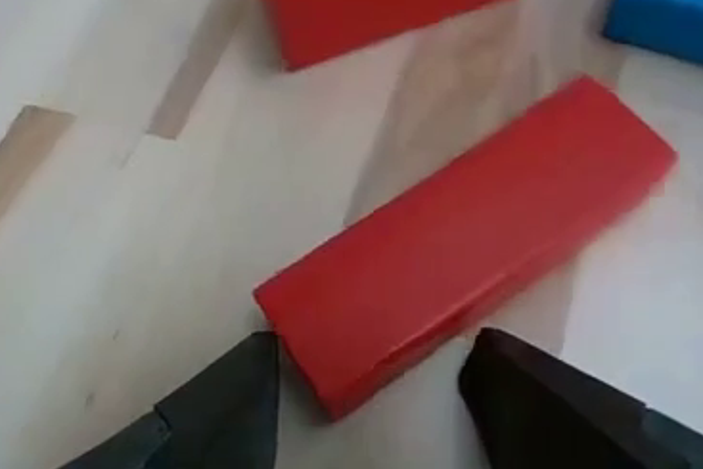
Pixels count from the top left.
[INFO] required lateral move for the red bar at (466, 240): Right
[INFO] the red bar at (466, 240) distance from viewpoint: 0.100 metres
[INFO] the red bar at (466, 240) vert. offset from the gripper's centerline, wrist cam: Up by 0.023 metres
